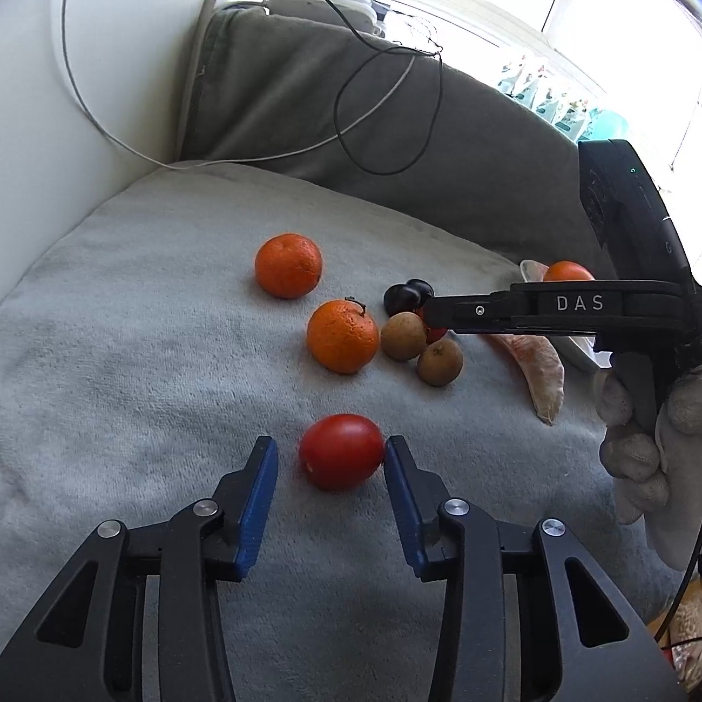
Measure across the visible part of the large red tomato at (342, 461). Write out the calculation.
Physical size ≈ 2.9 cm
Edges: (337, 414), (346, 490)
Apparent size = sqrt((346 - 337)^2 + (490 - 414)^2) = 77 px
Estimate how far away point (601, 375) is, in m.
0.138
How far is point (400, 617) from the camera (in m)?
0.093
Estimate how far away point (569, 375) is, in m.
0.243
